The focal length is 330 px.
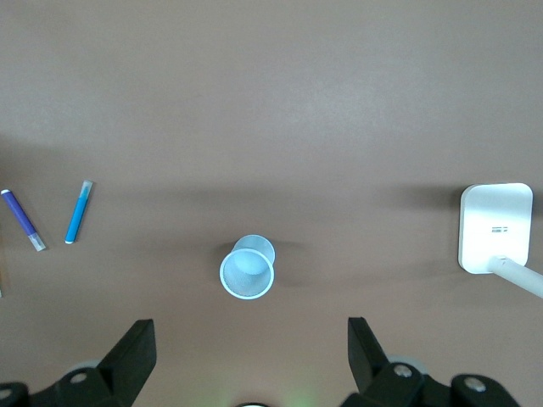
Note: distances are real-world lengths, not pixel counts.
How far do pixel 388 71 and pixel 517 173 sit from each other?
0.298 m

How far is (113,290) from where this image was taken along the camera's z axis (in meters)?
0.665

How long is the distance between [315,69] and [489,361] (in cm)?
67.0

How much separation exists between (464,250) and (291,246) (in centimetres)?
31.9

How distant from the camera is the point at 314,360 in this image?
0.676m

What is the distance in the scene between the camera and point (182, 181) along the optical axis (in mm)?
616

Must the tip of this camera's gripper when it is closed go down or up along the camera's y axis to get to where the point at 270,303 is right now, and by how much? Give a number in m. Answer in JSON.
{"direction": "down", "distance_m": 0.139}

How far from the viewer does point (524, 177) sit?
58.7 cm

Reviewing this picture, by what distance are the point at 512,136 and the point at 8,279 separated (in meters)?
1.013

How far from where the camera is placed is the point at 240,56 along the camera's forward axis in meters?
0.569

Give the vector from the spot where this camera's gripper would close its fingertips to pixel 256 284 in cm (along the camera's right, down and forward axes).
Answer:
(-1.9, 8.3, 42.5)

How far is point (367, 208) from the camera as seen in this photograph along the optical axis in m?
0.611

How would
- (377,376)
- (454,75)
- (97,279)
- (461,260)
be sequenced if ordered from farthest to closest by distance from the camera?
(97,279) > (461,260) > (454,75) > (377,376)

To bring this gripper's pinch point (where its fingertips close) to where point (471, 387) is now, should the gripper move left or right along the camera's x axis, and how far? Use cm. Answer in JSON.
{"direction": "right", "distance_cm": 6.8}

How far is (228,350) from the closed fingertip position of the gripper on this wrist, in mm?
577

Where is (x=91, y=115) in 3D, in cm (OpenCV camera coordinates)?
(-33.5, -16.4, 59.9)

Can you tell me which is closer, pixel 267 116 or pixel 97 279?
pixel 267 116

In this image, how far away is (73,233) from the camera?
0.634 m

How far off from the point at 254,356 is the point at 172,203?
1.169 ft

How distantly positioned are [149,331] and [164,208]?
50.9 cm

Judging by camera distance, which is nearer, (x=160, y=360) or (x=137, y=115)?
(x=137, y=115)

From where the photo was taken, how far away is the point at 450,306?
641 mm

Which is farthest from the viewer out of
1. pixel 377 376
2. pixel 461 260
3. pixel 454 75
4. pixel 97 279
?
pixel 97 279

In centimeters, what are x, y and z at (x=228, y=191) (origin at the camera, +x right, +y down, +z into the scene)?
(-8.4, -2.6, 61.6)

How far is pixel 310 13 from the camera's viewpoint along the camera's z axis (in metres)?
0.551

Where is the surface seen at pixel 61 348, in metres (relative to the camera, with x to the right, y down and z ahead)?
(-0.455, 0.309, 0.697)

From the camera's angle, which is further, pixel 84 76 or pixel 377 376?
pixel 84 76
